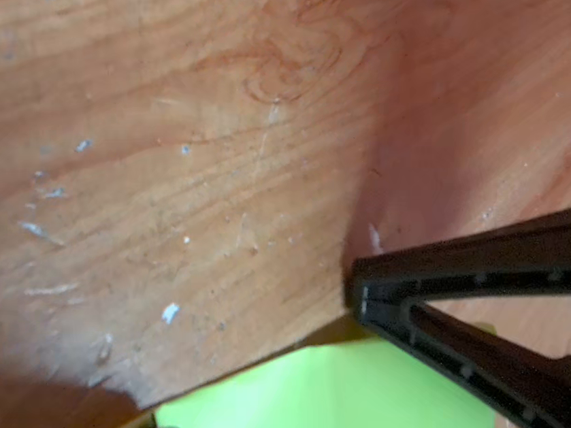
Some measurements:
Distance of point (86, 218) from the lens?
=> 8.2 centimetres
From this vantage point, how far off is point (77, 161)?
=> 8.0 centimetres
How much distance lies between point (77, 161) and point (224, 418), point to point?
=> 6.7 centimetres
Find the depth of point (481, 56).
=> 24.3 centimetres
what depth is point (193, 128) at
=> 10.4 centimetres
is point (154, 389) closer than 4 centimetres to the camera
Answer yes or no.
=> no
